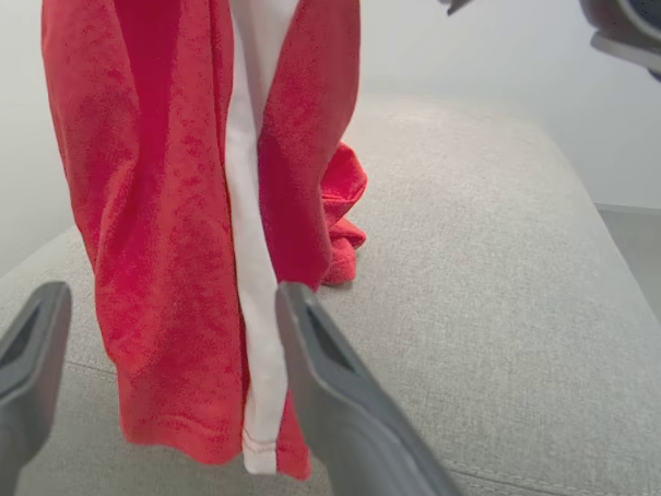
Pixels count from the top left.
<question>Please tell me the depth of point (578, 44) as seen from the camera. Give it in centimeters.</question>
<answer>124.0 centimeters or so.</answer>
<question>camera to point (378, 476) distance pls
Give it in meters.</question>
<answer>The depth is 0.067 meters.</answer>
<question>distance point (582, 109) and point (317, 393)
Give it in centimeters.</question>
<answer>It's about 137.3 centimeters.</answer>
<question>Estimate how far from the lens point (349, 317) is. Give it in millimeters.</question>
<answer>Somewhere near 384 millimeters.</answer>
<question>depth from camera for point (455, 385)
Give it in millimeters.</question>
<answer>344 millimeters from the camera.</answer>
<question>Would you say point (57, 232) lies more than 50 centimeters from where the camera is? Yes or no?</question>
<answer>Yes.</answer>
